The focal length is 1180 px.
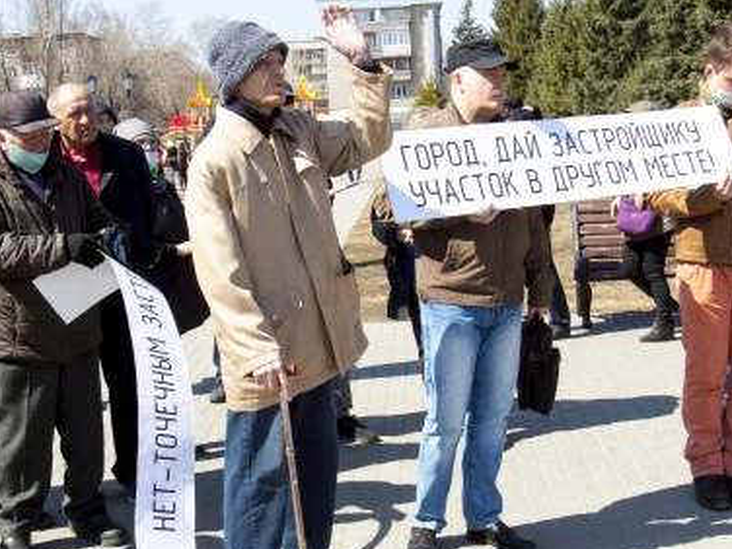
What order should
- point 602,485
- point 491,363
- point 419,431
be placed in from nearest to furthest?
point 491,363 < point 602,485 < point 419,431

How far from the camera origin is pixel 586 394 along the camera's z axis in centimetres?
771

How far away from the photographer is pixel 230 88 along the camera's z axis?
12.8 feet

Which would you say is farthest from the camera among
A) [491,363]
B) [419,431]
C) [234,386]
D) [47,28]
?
[47,28]

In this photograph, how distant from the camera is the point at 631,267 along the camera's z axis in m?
9.78

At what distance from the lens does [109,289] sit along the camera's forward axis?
4782 mm

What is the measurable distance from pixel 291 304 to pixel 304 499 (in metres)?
0.80

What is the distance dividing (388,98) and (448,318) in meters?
0.96

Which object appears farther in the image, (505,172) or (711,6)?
(711,6)

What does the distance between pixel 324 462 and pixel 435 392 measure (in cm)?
62

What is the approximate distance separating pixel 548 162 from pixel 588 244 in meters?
5.15

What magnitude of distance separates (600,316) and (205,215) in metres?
7.19

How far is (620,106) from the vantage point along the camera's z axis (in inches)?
1799

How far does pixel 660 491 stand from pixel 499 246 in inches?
67.4

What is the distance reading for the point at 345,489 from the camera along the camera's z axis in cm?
584

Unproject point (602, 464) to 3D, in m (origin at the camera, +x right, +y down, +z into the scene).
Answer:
(1.21, 0.97, 6.13)

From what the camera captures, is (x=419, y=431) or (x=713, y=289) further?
(x=419, y=431)

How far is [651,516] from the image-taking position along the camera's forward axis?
208 inches

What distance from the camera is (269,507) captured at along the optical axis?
405cm

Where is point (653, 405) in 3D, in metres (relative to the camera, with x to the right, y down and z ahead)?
(1.74, 0.80, 7.32)

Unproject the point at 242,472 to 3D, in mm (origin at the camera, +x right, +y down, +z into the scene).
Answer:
(-426, 682, 4053)

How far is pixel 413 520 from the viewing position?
4.83 meters

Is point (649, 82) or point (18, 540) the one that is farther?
point (649, 82)
